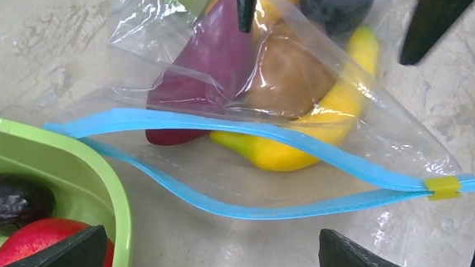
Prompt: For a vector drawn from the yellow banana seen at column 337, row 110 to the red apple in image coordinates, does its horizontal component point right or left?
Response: left

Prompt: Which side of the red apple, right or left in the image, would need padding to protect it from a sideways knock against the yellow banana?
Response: right

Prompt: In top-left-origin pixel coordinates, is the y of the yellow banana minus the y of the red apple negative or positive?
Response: negative

